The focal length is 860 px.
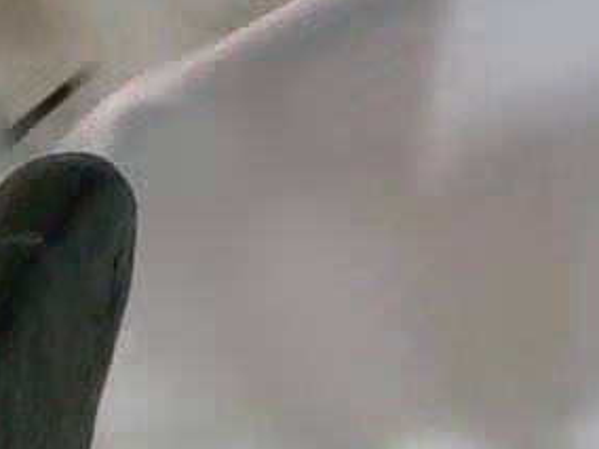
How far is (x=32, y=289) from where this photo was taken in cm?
7.3

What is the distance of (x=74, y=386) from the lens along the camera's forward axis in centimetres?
8.4

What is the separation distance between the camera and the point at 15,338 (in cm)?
6.9

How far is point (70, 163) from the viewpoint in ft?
0.324

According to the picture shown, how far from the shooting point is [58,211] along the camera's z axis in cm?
8.3
